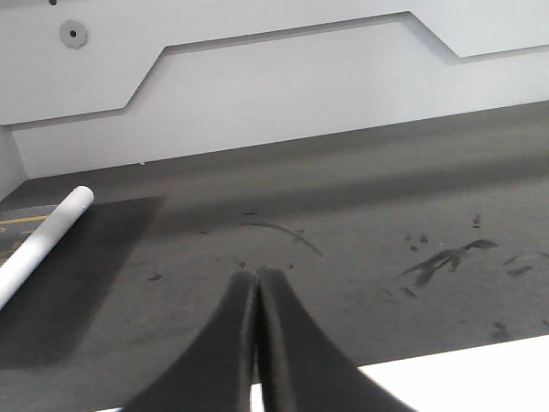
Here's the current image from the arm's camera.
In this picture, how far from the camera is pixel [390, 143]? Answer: approx. 0.91 meters
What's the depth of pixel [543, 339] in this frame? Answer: approx. 0.35 meters
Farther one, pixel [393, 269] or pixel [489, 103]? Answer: pixel [489, 103]
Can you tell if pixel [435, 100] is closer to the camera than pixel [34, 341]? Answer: no
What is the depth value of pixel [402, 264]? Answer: approx. 0.50 meters
